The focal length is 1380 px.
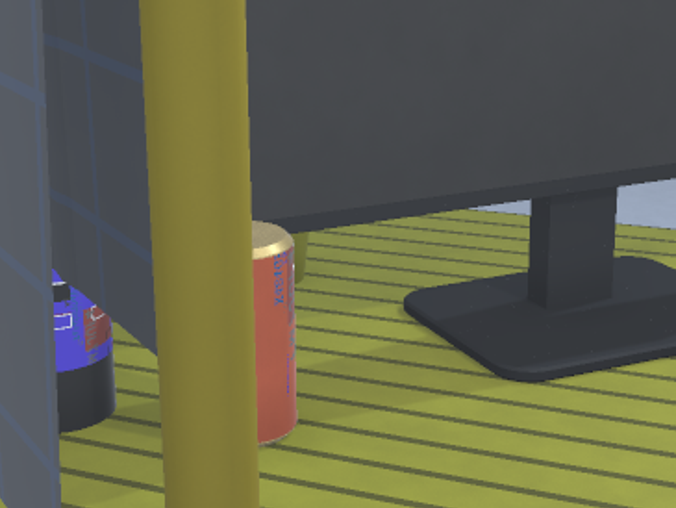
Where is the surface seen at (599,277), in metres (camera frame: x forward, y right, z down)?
(1.006, 0.187, 0.017)

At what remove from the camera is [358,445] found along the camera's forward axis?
2.656 ft

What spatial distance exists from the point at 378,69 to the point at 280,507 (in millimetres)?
290

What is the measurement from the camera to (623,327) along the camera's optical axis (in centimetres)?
96.1

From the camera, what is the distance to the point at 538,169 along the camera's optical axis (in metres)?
0.94

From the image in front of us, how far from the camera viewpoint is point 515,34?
90.8cm

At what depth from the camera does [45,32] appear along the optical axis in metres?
0.35

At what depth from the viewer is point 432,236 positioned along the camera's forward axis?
1.19 m

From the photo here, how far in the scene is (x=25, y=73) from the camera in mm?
287

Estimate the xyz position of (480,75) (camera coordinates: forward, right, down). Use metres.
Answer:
(0.905, 0.092, -0.116)

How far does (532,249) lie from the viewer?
1000mm

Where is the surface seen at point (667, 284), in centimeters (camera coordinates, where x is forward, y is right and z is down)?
(104.3, 24.4, 2.3)

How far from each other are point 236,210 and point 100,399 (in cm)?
60.9

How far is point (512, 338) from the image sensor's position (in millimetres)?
942
